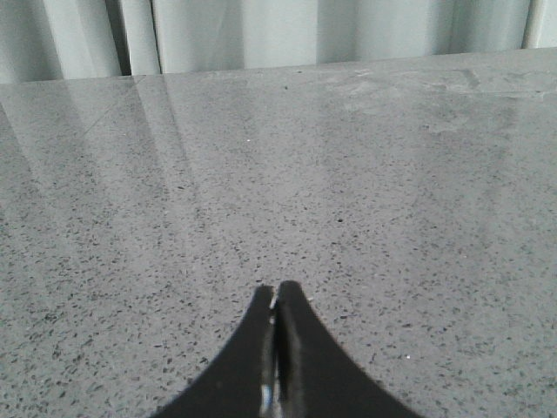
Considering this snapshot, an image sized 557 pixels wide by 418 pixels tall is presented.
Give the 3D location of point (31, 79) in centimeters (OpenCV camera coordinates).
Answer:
(-37.4, -18.3, 66.3)

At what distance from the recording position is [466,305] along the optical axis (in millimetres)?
203

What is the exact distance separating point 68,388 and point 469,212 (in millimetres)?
237

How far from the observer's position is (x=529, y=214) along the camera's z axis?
264mm

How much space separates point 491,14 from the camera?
0.608 metres

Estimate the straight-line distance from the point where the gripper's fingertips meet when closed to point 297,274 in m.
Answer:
0.113

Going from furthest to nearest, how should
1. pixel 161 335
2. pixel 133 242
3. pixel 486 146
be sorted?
pixel 486 146, pixel 133 242, pixel 161 335

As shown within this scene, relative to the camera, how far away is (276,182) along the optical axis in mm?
321

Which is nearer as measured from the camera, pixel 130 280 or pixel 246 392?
pixel 246 392

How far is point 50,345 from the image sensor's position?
0.199 meters

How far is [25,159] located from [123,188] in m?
0.126

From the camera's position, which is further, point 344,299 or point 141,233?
point 141,233

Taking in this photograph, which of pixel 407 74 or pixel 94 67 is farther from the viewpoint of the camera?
pixel 94 67

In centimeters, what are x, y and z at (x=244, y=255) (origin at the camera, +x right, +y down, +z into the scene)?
(-1.8, 3.3, 24.6)

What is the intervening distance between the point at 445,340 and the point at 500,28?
57.9 cm

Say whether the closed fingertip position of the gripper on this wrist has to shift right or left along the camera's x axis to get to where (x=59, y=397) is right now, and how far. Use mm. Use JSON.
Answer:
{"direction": "left", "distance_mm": 90}

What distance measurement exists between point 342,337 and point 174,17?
0.538 metres

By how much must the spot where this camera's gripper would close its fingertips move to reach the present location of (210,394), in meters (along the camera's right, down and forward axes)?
(-0.013, -0.002, -0.050)

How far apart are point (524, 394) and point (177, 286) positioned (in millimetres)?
162

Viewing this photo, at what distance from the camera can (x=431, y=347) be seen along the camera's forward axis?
0.184 meters

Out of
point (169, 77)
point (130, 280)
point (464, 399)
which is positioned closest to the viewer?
point (464, 399)

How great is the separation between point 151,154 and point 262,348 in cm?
32.7

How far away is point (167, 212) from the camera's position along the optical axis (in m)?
0.293

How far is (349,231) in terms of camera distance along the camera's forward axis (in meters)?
0.260

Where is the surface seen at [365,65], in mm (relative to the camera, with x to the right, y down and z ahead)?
(125, -186, 602)

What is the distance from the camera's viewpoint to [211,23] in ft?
1.991

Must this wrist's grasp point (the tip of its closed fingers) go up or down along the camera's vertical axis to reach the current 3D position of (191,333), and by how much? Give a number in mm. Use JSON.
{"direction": "down", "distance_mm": 30}
